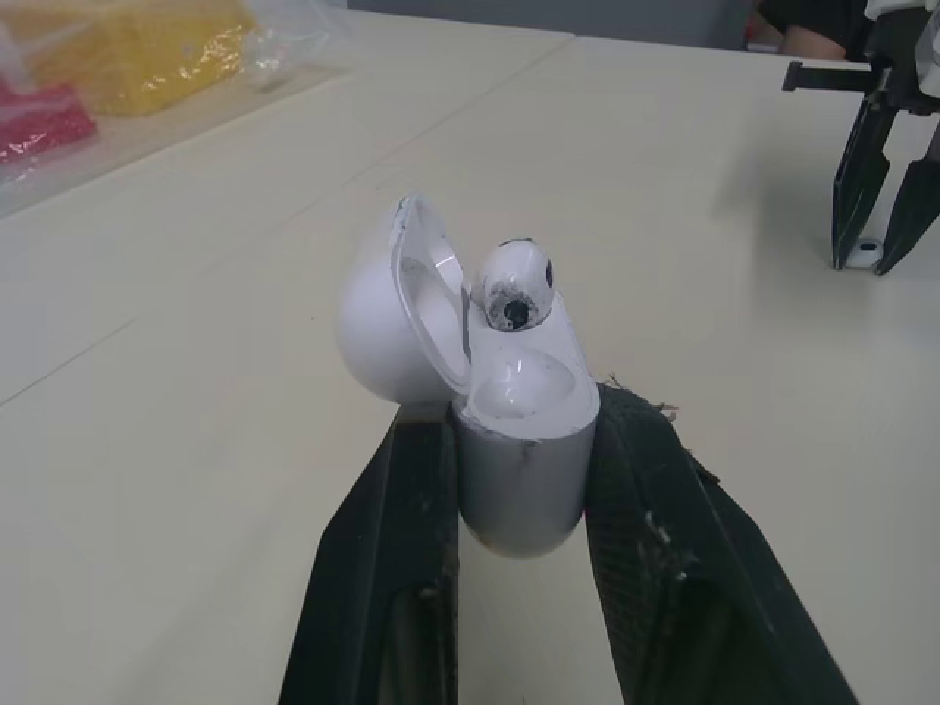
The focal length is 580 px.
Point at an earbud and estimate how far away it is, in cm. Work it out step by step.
Location: (517, 278)
Edges: (479, 285), (552, 285)
Span in pixels = 552 - 479 = 73 px
Real span ≈ 1.2 cm
Distance = focal length × real span / span in pixels = 580 × 1.2 / 73 = 9.5 cm
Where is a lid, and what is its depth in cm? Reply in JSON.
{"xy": [406, 301], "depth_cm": 7.2}
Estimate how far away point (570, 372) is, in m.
0.081
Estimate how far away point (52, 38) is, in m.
0.420
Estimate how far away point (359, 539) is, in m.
0.064
